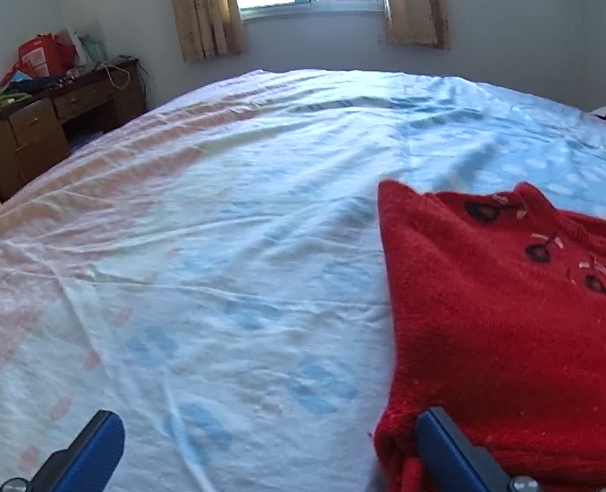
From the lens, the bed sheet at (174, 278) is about 203 mm away.
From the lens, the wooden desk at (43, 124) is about 1224 mm away.
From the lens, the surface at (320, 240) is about 226 mm away.
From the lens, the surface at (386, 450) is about 100 mm away.
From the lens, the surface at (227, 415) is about 126 mm away.
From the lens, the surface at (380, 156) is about 337 mm away.
